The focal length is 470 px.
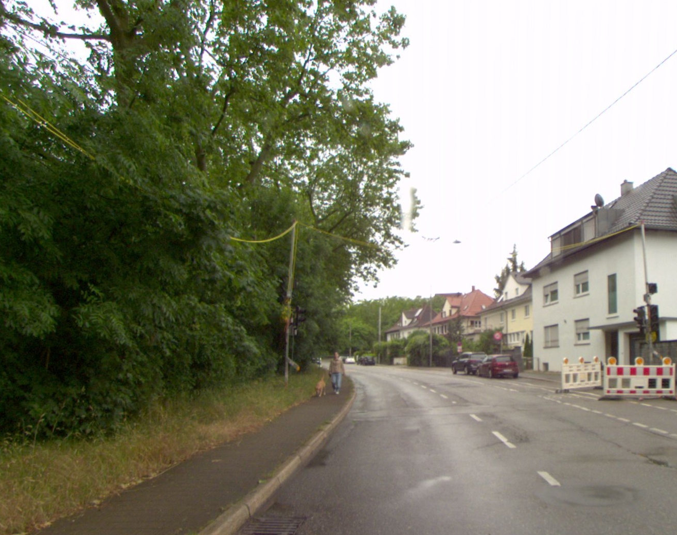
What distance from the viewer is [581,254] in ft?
89.5

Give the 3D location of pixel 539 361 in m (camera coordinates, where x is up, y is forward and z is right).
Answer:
(-6.70, 31.94, 14.84)

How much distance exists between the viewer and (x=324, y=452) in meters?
7.99

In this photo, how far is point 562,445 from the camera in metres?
7.28

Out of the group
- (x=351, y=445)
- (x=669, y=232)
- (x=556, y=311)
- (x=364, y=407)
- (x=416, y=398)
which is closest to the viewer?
(x=351, y=445)

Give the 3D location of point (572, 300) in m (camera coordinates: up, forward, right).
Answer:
(-1.87, 27.92, 14.97)

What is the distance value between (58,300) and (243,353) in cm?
364

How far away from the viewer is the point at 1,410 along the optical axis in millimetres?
6571

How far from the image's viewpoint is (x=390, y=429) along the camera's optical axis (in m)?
10.00

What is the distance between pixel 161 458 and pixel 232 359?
3.89 meters

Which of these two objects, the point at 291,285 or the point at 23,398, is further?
the point at 291,285

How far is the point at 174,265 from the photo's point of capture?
6714mm

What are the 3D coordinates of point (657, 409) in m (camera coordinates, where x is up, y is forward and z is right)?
(-3.60, 10.57, 8.37)

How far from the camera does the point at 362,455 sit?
24.8 feet

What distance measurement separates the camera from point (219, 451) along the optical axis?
25.5ft

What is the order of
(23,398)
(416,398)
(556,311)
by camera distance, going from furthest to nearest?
(556,311) → (416,398) → (23,398)

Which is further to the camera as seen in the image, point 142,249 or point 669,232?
point 669,232

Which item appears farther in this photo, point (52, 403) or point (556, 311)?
point (556, 311)

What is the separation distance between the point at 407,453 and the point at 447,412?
5373 millimetres

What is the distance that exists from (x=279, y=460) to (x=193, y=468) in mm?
1173

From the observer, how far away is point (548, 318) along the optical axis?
3124cm

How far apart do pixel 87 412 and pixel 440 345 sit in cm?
4842

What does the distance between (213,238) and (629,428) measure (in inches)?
338
